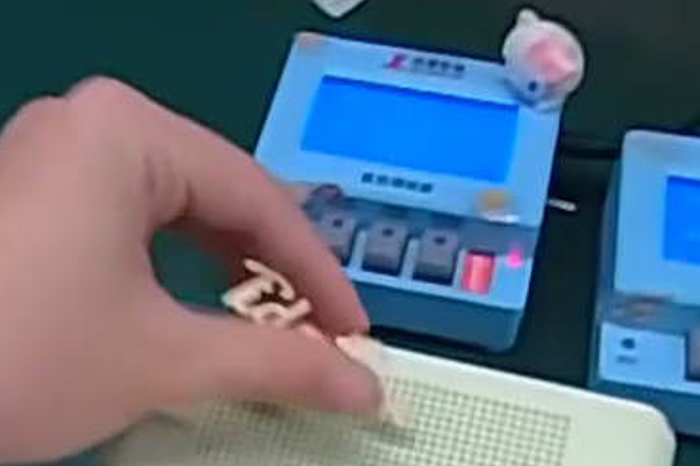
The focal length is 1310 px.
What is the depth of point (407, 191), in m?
0.446
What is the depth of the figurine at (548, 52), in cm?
45.5
